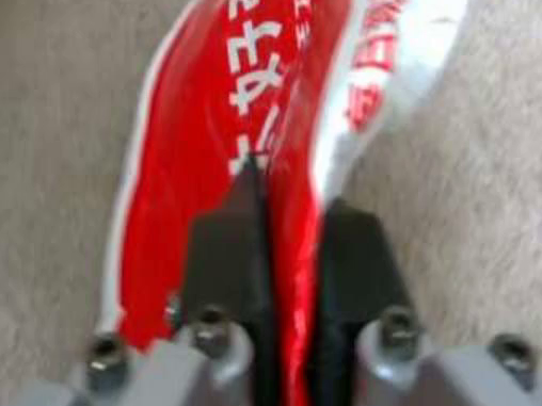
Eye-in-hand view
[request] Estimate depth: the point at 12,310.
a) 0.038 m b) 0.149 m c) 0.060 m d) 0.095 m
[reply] b)
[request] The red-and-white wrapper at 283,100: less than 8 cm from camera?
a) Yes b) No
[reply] b)
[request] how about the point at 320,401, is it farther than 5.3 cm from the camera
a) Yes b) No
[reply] a)
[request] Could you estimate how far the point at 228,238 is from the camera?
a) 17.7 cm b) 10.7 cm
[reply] b)
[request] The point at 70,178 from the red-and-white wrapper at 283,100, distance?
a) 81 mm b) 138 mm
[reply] a)
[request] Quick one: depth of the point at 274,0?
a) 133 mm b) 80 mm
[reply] a)
